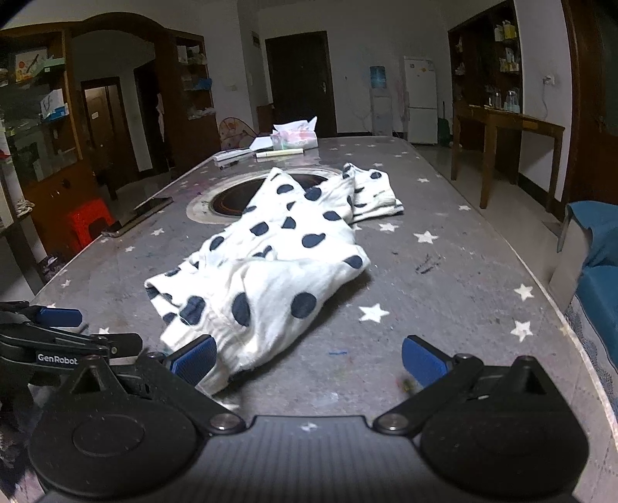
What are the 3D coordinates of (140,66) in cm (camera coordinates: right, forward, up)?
(-276.5, 328.4, 332.4)

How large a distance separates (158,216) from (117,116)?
16.089ft

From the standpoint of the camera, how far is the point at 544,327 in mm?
181

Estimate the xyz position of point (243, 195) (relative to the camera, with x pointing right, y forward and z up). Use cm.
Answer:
(-12.3, 53.5, 14.0)

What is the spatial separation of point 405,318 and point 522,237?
191.9cm

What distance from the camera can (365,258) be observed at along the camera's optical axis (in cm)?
24.5

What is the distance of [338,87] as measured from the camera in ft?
13.22

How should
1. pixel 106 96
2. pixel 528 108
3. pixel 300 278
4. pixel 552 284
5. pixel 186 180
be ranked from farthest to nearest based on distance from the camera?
pixel 106 96 > pixel 528 108 > pixel 552 284 > pixel 186 180 > pixel 300 278

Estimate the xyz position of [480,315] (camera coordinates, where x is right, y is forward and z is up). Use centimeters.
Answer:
(14.6, 20.9, -4.0)

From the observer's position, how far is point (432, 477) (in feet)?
0.13

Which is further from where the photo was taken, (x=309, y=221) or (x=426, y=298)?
(x=309, y=221)

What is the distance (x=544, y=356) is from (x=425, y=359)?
14.9 cm

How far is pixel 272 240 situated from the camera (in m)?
0.28

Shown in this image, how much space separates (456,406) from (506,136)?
11.317ft

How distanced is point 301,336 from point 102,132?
5.12 m

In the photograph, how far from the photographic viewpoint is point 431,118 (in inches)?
144.78

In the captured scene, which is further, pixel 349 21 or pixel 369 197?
pixel 349 21

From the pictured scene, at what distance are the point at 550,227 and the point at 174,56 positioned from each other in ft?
14.36

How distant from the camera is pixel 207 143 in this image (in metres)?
3.70

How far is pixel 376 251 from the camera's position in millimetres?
308

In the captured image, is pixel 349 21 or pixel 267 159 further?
pixel 349 21

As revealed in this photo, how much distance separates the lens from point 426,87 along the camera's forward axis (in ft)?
11.22

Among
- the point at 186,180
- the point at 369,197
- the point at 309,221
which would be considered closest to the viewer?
the point at 309,221
